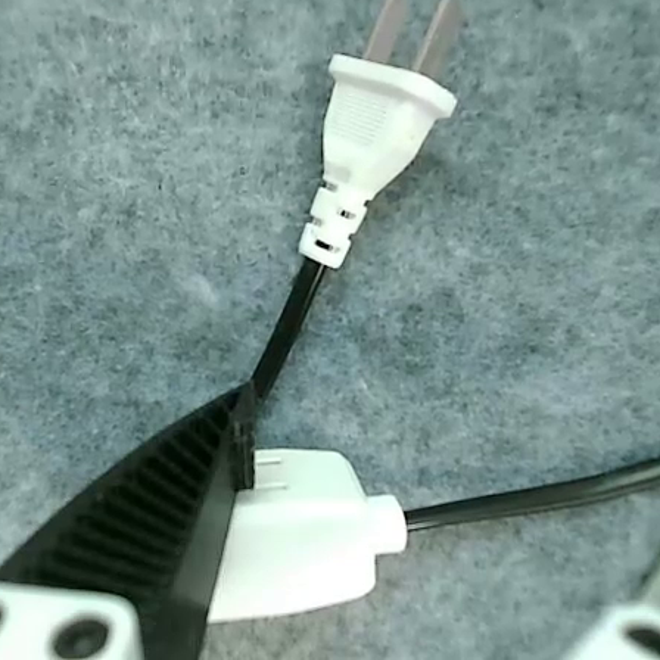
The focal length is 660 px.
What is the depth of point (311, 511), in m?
0.115
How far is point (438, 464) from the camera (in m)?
0.138
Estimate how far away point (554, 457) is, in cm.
13.7
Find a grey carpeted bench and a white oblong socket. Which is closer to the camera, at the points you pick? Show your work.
Grey carpeted bench: pixel (8, 217), depth: about 14.2 cm
White oblong socket: pixel (301, 534), depth: about 11.4 cm
Comparison: 11.4 < 14.2
Closer to the camera: white oblong socket
